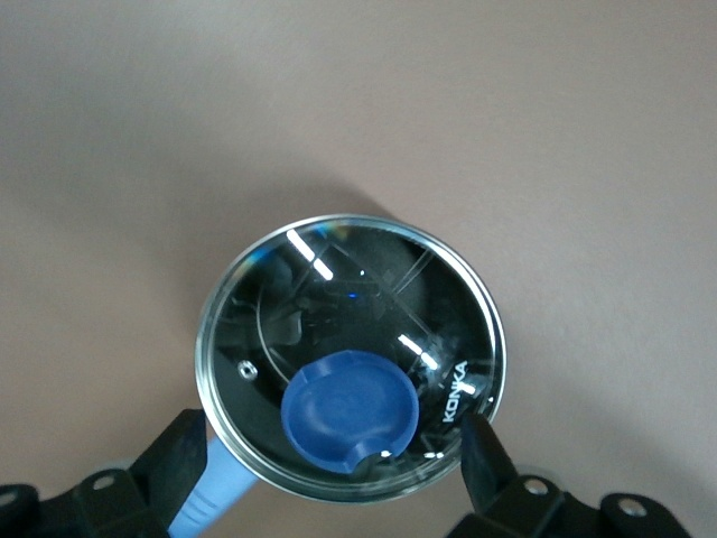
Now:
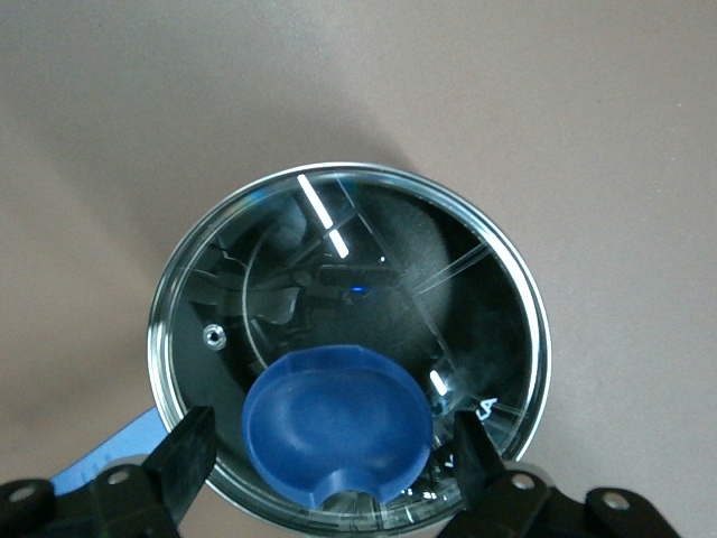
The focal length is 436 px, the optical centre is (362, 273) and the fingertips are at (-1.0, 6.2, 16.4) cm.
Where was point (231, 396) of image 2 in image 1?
[270, 413]
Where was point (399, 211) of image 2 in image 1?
[366, 233]
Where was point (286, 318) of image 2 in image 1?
[297, 339]
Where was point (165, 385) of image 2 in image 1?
[220, 418]
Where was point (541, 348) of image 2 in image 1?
[488, 316]
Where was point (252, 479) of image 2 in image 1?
[303, 471]
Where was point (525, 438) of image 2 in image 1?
[500, 378]
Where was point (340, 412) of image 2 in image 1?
[350, 400]
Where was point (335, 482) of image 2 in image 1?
[360, 450]
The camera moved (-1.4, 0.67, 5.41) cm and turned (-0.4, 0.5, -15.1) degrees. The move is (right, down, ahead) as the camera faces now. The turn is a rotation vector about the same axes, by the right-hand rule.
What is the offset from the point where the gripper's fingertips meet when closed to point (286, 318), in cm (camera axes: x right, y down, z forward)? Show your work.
In image 1: (297, 339)
Lens distortion: small
Corrected for the turn = (297, 339) rotated by (0.4, -0.5, 15.1) degrees = (279, 316)
Shift in x = 279 - 286 = -7 px, too small to triangulate
Depth by eye: about 23.5 cm
Right of the camera = (x - centre x) * depth / focal length = (286 - 362) * 23.5 / 436 = -4.1 cm
Down from the camera = (y - centre y) * depth / focal length = (318 - 273) * 23.5 / 436 = 2.4 cm
Offset = (right, down, depth) - fingertips = (-4.1, 2.4, 23.5) - (-1.0, 6.2, 16.4) = (-3.1, -3.8, 7.1) cm
Is that point where the fingertips would close? no
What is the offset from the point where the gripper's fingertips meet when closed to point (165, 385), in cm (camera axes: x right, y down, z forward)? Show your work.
In image 1: (220, 418)
Lens distortion: small
Corrected for the turn = (220, 418) rotated by (0.4, -0.5, 15.1) degrees = (184, 373)
Shift in x = 184 - 165 = 19 px
Pixels from centre = 184 - 362 = -178 px
Depth = (focal length * move right - pixels from centre * move ahead) / shift = (436 * (-1.4) - (-178) * 5.41) / 19 = (-610.4 - (-962.98)) / 19 = 352.58 / 19 = 18.6 cm
Right of the camera = (x - centre x) * depth / focal length = (165 - 362) * 18.6 / 436 = -8.4 cm
Down from the camera = (y - centre y) * depth / focal length = (385 - 273) * 18.6 / 436 = 4.8 cm
Offset = (right, down, depth) - fingertips = (-8.4, 4.8, 18.6) - (-1.0, 6.2, 16.4) = (-7.4, -1.4, 2.2) cm
Is that point where the fingertips would close? no
